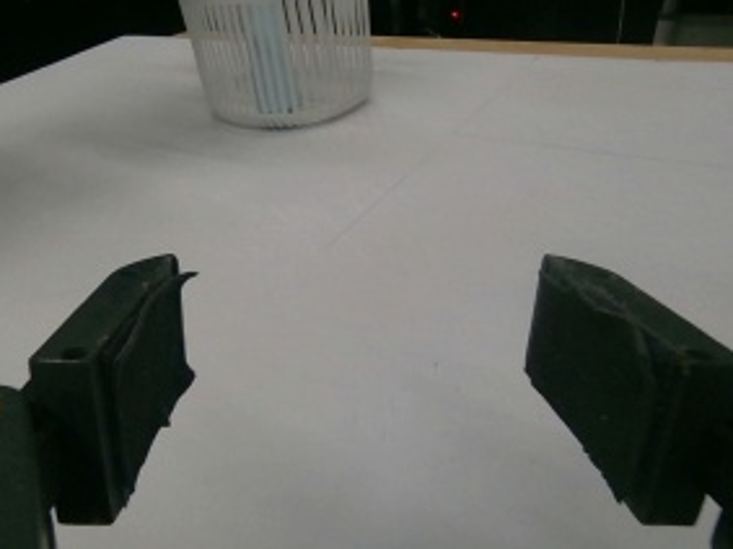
Report the depth difference of the spot at (413, 9) with respect to the far-off basket at pixel (283, 40).
[1] 646 centimetres
[2] 149 centimetres
[3] 310 centimetres
Answer: 2
the camera and the spot at (496, 369) less than 8 centimetres apart?
[1] Yes
[2] No
Answer: 2
Is the spot at (348, 34) at less than 10 centimetres from the camera?
[1] Yes
[2] No
Answer: 2
